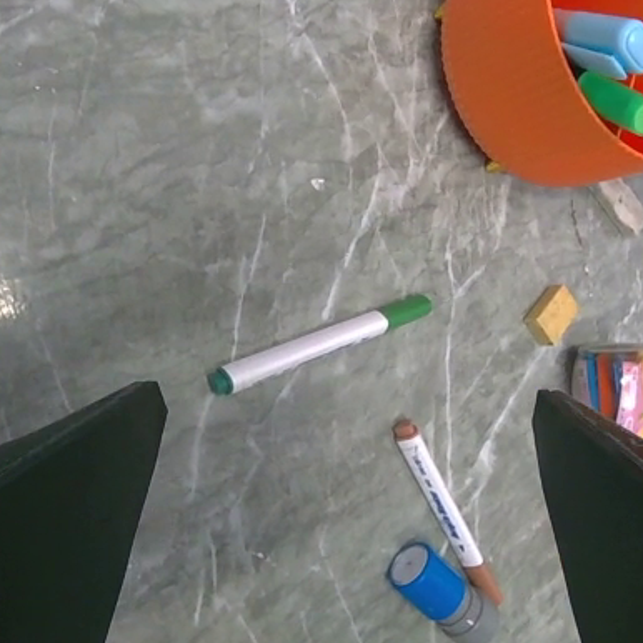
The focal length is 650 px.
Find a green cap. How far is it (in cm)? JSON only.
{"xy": [620, 104], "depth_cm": 27.9}
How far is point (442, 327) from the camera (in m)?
0.362
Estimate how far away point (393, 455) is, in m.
0.343
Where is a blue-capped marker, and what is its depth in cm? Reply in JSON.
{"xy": [613, 45], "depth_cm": 25.3}
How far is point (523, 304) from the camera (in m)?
0.396
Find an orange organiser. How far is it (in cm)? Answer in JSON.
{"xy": [520, 104], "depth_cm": 31.0}
